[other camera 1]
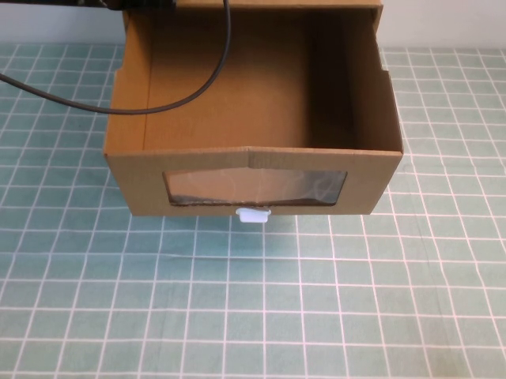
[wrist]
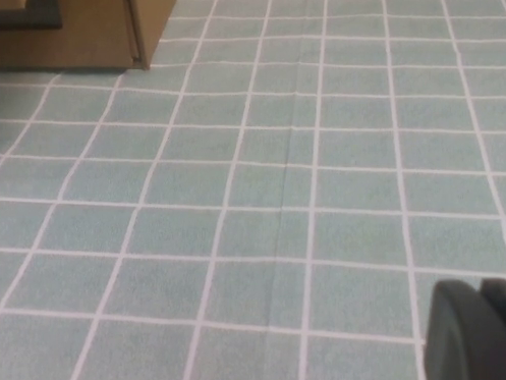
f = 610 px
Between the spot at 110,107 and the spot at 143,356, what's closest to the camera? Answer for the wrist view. the spot at 143,356
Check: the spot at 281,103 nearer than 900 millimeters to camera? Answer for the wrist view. yes
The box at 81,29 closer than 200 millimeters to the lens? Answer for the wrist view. no
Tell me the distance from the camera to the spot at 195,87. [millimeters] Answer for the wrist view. 434 millimeters
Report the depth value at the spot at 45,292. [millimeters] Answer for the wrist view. 292 millimeters
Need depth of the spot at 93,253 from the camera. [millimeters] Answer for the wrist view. 312 millimeters
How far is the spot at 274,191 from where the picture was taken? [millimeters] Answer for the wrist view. 343 millimeters
